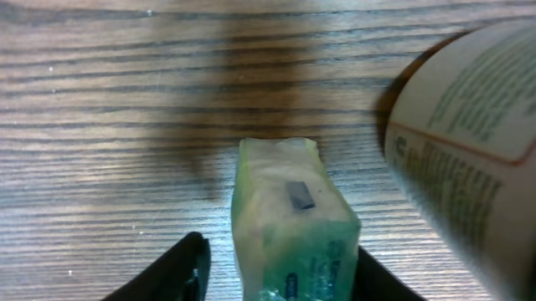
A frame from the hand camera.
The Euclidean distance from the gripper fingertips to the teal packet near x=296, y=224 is 1.5 inches.
